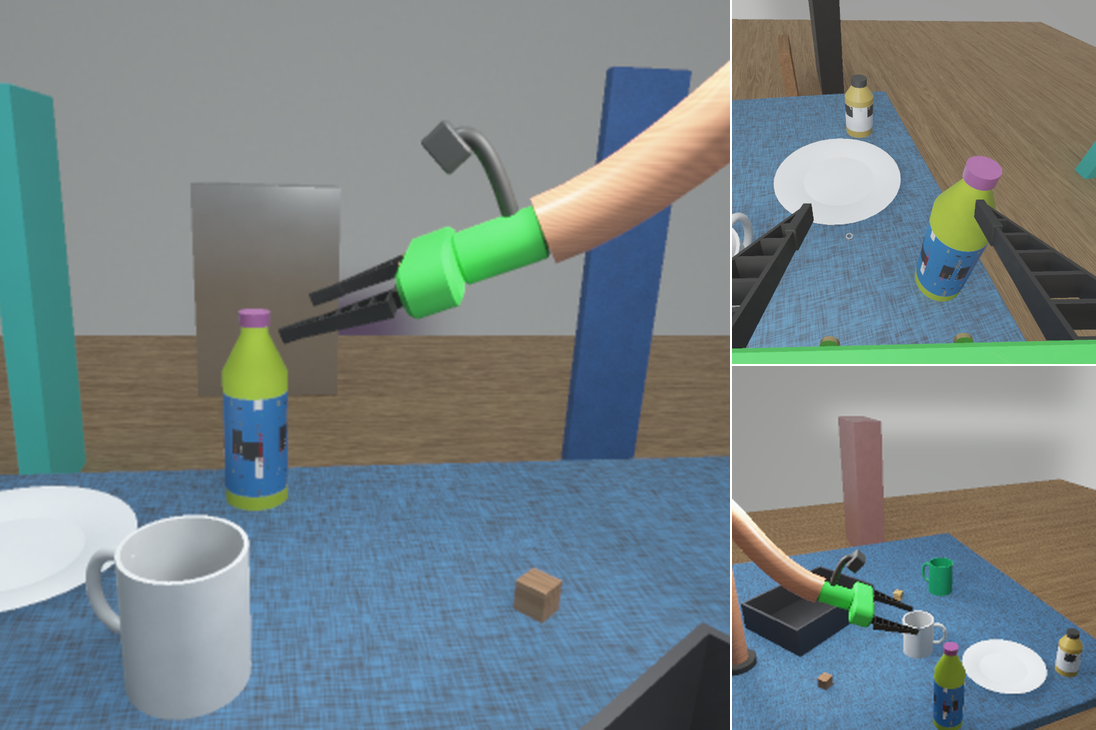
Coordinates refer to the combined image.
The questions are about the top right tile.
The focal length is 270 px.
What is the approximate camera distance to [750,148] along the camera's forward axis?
19.77 inches

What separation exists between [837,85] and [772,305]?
226.4 cm

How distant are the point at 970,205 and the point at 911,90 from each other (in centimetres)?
259.6

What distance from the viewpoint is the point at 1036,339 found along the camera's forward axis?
116.6cm

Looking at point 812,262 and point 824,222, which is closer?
point 812,262

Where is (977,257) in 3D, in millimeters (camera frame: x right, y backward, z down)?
(64, -282, 76)

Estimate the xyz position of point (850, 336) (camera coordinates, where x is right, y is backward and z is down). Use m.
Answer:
(-0.072, -0.302, 0.174)

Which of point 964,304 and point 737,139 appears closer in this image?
point 964,304

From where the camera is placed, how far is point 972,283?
0.37 metres

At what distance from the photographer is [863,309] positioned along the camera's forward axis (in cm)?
32.5

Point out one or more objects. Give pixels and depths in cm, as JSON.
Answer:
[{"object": "plate", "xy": [838, 180], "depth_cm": 46.7}, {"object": "nut", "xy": [849, 234], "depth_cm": 39.4}, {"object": "bottle", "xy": [956, 232], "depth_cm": 25.2}]

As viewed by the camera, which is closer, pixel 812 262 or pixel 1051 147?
pixel 812 262

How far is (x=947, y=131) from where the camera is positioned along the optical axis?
87.05 inches

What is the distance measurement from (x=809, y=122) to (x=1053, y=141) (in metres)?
2.19

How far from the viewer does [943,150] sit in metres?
2.03

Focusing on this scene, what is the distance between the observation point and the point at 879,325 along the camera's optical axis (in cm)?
31.5

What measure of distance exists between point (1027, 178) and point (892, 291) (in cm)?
176.6

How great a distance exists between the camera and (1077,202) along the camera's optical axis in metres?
1.81
